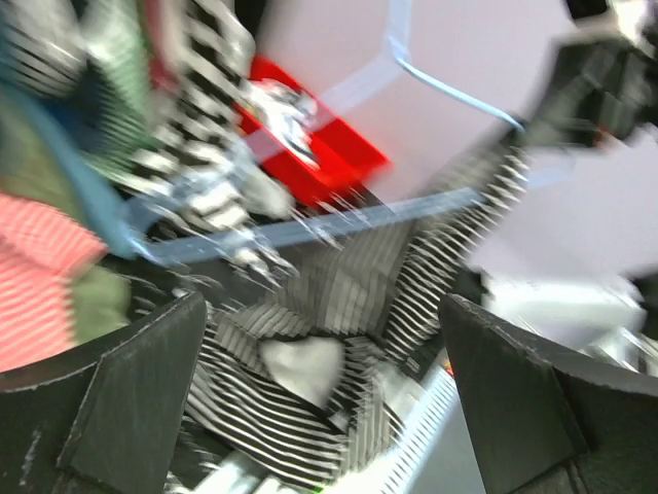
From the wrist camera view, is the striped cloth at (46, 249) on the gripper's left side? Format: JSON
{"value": true}

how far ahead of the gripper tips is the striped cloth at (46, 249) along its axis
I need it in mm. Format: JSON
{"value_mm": 174}

